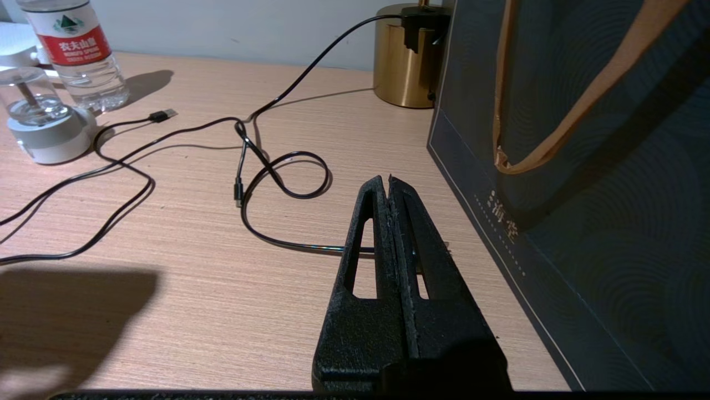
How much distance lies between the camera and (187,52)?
621 millimetres

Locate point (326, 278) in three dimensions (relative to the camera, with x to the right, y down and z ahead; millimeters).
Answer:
(-23, 61, 291)

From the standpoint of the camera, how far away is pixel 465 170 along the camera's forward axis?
0.34 metres

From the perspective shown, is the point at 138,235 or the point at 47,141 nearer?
the point at 138,235

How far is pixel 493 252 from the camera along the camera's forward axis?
0.31 meters

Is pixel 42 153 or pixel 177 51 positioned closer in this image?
pixel 42 153

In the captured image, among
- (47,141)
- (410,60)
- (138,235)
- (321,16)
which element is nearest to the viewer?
(138,235)

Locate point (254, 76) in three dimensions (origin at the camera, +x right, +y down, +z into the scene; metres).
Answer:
(-0.157, -0.198, 0.565)

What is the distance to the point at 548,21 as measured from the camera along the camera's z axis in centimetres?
20.4

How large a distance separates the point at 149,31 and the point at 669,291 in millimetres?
738

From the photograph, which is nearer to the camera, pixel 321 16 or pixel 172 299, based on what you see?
pixel 172 299

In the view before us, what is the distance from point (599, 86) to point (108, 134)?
0.50 m

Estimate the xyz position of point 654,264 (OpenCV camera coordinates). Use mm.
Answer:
(140, 28, 166)

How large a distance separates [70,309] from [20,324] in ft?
0.10

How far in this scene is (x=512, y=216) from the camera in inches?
10.85

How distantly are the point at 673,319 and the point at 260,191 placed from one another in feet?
1.05

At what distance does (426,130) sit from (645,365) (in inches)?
13.19

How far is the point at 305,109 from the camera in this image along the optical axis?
19.47 inches

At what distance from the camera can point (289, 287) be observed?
282 mm

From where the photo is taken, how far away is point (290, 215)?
342mm

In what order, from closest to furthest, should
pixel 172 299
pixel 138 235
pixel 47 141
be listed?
pixel 172 299 → pixel 138 235 → pixel 47 141

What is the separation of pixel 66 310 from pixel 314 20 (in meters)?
0.49

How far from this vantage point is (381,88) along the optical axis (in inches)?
20.28
